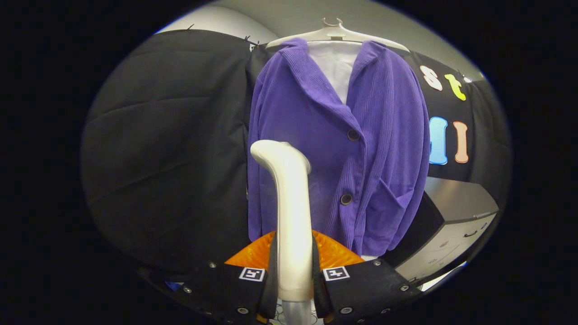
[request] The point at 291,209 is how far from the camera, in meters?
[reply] 0.119 meters.
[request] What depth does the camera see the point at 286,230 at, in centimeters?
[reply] 10.9 centimeters.
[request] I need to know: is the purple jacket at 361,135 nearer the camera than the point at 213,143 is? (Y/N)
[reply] Y.
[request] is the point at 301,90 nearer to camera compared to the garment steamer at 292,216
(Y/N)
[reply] N.
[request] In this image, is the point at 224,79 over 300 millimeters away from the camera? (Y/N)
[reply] Y.
